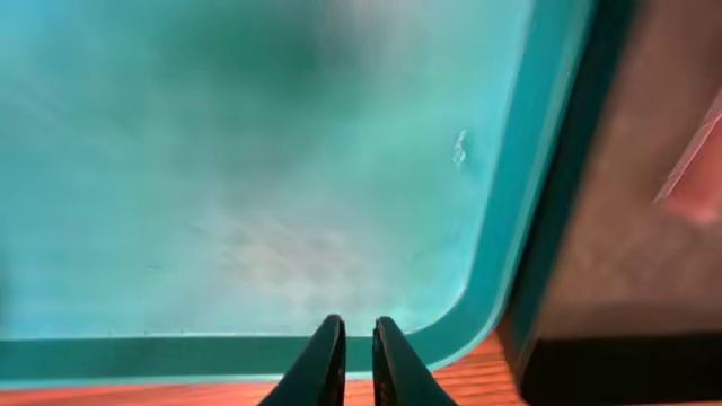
Seen from the camera, which is farther off, point x=692, y=359 or point x=592, y=105? Tell me briefly.

It would be point x=692, y=359.

Calculate the distance from point x=592, y=105 to point x=24, y=243. No need to be exact. Tell me briefly.

Roughly 0.23 m in a straight line.

closer to camera: point x=630, y=355 or point x=345, y=51? Tell me briefly.

Point x=345, y=51 is closer to the camera.

Farther one, point x=680, y=380 or point x=24, y=243? Tell me briefly.

Point x=680, y=380 is more distant.

How far is point x=630, y=355 from point x=680, y=380? No need to be exact. Tell me briefly.

~0.02 m

